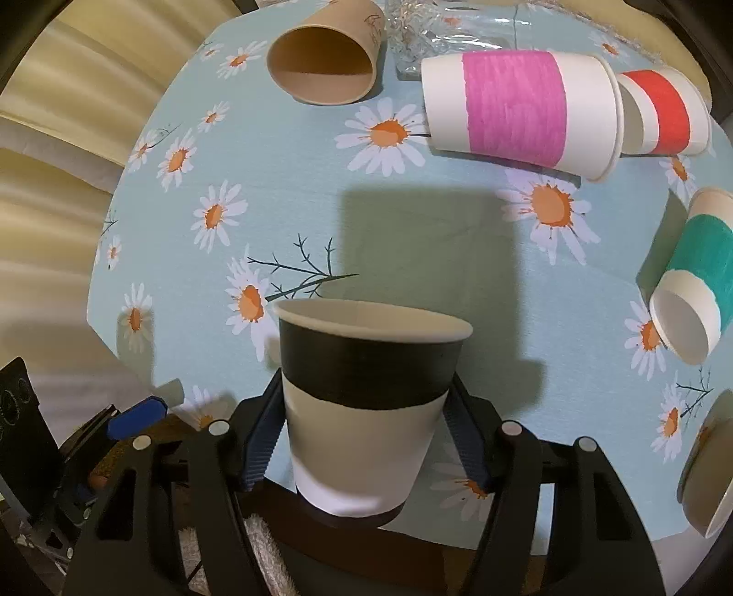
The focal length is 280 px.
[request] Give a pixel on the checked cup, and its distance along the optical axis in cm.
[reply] Not visible.
[request] Where in the image can you see a black-and-white cup?
[reply] (367, 408)
[request] Give a pixel on the pink-banded cup, and its distance along the optical axis in cm.
[reply] (518, 110), 8.3 cm
[request] Less than 24 cm from the camera: is that where point (545, 162) is? Return a boolean.
[reply] True
